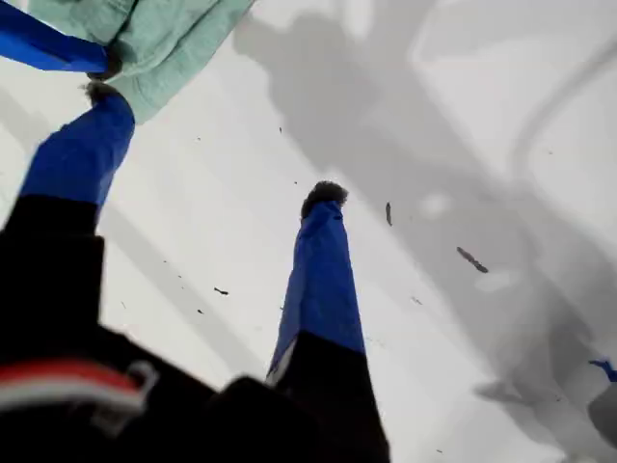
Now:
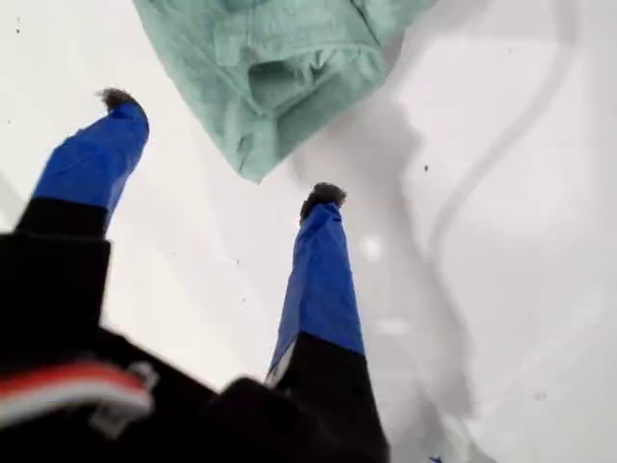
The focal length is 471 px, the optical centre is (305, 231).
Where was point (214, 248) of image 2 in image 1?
[245, 140]
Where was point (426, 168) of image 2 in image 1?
out of view
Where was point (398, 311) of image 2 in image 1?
[532, 174]
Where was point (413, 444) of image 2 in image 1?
[570, 382]
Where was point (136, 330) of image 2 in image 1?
[181, 271]
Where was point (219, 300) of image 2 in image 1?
[265, 214]
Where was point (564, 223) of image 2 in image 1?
out of view
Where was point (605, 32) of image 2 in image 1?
out of view
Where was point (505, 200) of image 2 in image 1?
out of view
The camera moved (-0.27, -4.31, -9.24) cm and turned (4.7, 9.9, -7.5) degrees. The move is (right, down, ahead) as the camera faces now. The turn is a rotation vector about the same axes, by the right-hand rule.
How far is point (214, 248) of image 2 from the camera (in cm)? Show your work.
Match in image 1: (245, 140)
Lens distortion: small
Without the rotation = (245, 140) rotated by (-4.7, -9.9, 7.5) degrees = (172, 164)
Disparity in y = 164 - 248 = -84 px
Pixels from centre = 164 - 231 = -67 px
Depth = (focal length * move down - pixels from centre * move ahead) / disparity = (471 * (-4.31) - (-67) * (-9.24)) / (-84) = (-2030.01 - 619.08) / (-84) = -2649.09 / (-84) = 31.5 cm
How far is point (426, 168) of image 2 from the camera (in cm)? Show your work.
Match in image 1: out of view, so can't triangulate
Depth by eye: about 23.9 cm
